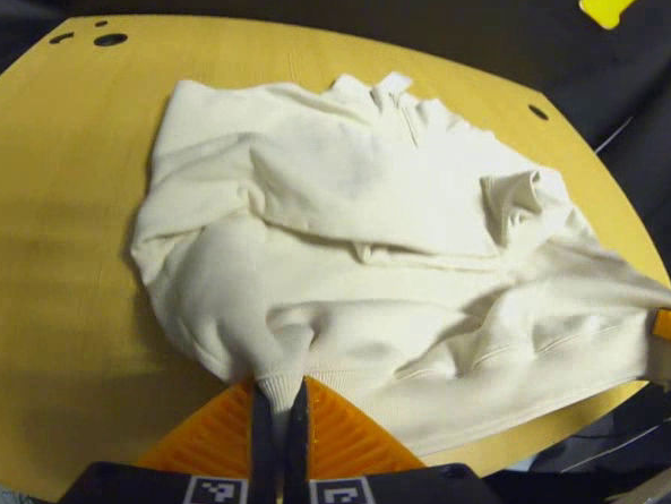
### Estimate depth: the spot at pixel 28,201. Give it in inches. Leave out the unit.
9.0

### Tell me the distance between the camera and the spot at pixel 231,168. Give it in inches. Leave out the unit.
10.4

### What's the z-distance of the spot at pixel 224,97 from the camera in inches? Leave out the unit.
13.2

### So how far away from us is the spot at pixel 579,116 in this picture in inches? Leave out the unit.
28.9

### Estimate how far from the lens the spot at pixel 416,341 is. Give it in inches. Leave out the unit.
8.9

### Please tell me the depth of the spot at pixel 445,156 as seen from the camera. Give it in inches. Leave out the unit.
15.7

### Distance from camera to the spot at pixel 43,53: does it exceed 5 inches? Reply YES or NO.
YES

